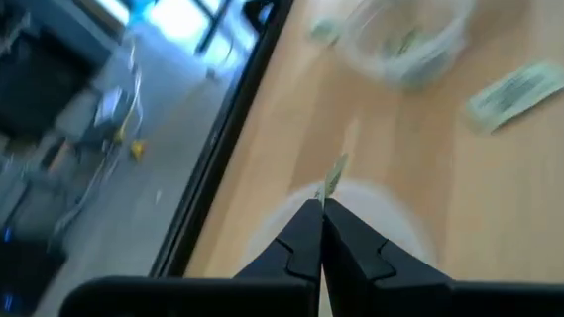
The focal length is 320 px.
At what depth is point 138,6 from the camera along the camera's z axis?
4113mm

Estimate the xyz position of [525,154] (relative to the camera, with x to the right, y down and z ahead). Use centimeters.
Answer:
(16.2, -0.3, 21.2)

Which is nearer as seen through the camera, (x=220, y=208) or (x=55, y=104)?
(x=220, y=208)

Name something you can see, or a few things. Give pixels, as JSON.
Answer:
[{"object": "small green-and-white Stevia sachet", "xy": [335, 176]}]

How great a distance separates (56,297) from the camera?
2.106 metres

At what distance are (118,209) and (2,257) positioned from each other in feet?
2.773

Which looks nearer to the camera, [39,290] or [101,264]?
[101,264]

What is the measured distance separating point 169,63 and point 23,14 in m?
1.285

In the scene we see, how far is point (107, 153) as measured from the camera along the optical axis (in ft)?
9.141

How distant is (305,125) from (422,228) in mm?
162

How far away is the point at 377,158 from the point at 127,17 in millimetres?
4646

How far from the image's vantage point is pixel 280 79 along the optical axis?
1.343ft

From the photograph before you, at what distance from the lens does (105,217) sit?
225.7 centimetres

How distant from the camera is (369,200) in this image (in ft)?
0.843

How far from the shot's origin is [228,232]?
12.85 inches

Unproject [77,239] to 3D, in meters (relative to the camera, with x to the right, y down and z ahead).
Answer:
(-1.505, 0.595, 2.333)

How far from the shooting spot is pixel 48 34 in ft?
10.320

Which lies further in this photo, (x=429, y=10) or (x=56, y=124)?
(x=56, y=124)
